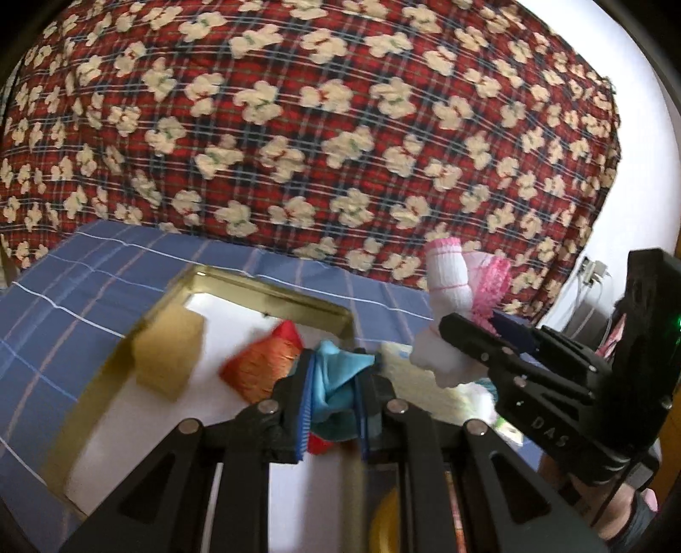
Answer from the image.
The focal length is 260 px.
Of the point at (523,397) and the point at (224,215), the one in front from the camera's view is the point at (523,397).
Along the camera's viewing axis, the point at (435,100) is 12.7 inches out.
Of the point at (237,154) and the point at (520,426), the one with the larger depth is the point at (237,154).
